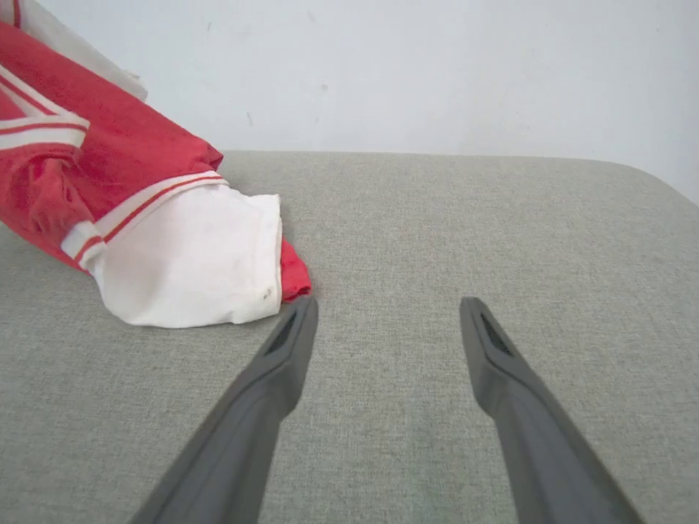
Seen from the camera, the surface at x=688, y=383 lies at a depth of 15.9 centimetres.
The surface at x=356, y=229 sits 27.9 centimetres from the camera.
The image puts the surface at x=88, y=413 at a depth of 17.8 centimetres.
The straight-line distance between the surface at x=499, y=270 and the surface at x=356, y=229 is 11.1 centimetres.
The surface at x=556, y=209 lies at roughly 29.8 centimetres from the camera.
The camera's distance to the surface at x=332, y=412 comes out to 16.9 centimetres.
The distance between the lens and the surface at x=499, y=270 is 23.4 centimetres.
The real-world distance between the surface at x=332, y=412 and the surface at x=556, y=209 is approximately 26.0 centimetres.
